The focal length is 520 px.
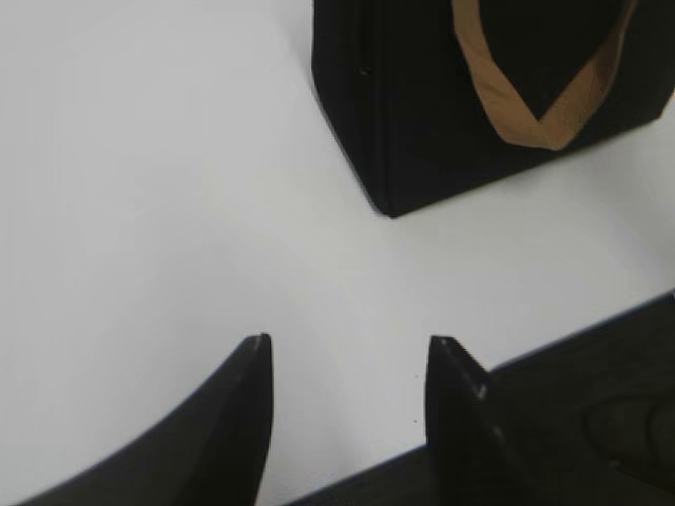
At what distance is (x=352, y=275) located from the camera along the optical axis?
0.303 metres

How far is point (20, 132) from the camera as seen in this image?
0.370 meters

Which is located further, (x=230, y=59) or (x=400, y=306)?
(x=230, y=59)

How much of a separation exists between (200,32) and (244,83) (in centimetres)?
7.0

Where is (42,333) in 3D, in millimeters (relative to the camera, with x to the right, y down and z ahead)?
(-166, 53, 292)

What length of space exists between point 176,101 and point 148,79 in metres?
0.035

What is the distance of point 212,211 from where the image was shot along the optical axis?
327mm

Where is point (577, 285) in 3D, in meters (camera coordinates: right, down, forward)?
(0.144, 0.028, 0.317)

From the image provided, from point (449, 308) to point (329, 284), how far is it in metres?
0.070

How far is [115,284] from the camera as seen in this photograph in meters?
0.305

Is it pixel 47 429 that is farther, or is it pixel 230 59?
pixel 230 59

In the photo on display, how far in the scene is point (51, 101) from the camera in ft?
1.257

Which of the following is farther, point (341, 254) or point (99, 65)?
point (99, 65)

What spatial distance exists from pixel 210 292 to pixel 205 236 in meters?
0.038

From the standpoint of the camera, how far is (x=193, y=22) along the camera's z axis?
0.418 meters

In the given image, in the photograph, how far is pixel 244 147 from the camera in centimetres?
35.2

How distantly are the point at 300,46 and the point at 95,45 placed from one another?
16.3 centimetres

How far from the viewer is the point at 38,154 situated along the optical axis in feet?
1.176

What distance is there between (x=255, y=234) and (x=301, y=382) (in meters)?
0.093

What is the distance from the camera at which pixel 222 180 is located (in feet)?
1.111

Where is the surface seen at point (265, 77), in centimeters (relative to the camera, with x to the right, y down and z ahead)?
(-5.6, -11.9, 38.4)
